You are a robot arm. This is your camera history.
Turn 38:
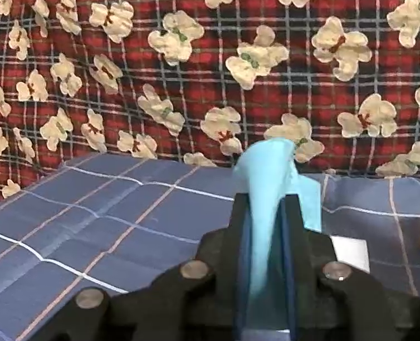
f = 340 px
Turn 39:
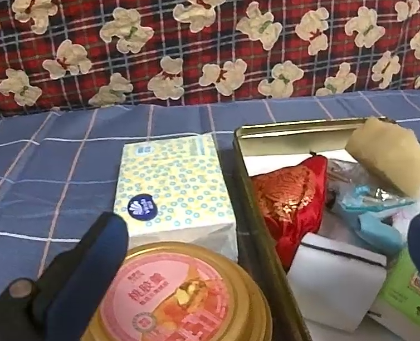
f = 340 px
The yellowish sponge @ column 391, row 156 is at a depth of 239 mm.
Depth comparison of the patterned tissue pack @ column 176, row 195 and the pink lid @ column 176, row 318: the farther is the patterned tissue pack.
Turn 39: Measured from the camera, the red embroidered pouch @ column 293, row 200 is 274 mm away.
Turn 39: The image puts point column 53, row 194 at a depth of 352 mm.
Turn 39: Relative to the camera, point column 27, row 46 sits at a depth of 435 mm.
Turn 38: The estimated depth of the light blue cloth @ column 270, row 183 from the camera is 111 mm.
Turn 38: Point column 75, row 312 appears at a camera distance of 70 mm.
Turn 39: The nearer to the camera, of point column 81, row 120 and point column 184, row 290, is point column 184, row 290.
